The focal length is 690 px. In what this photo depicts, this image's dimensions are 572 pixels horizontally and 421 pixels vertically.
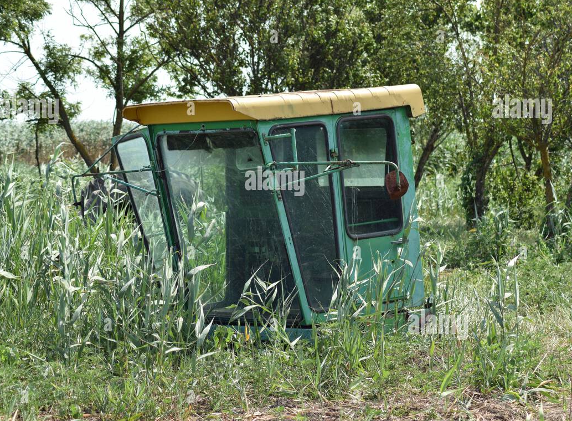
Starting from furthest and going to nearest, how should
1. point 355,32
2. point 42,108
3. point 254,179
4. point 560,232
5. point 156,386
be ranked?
point 42,108, point 355,32, point 560,232, point 254,179, point 156,386

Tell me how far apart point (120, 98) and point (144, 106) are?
13861 millimetres

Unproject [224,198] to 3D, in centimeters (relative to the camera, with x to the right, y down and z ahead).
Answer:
(-45, -9, 496)

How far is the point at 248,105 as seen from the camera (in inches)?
174

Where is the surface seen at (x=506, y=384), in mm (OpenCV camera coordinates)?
(1323, 1042, 4145)

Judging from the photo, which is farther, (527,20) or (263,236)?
(527,20)

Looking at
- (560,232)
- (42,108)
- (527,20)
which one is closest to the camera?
(560,232)

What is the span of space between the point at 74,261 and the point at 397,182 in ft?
7.52

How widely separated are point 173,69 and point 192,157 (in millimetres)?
12965

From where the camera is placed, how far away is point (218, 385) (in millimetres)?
4073

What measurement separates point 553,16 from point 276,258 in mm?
6726

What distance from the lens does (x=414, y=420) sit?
3.80 metres

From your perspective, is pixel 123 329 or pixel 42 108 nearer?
pixel 123 329

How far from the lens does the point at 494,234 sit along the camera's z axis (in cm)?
909

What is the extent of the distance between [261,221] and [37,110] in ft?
49.2

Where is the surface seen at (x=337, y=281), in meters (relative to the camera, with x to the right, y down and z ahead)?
(0.37, 0.51, 4.95)

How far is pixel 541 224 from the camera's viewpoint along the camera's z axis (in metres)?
10.2

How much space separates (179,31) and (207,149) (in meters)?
11.1

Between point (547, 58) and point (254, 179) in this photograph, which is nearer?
point (254, 179)

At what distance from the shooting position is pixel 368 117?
5.10 m

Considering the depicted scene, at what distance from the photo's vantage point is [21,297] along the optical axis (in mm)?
4758

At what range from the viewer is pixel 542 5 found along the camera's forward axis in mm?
10442

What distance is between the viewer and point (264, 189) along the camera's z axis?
475 cm
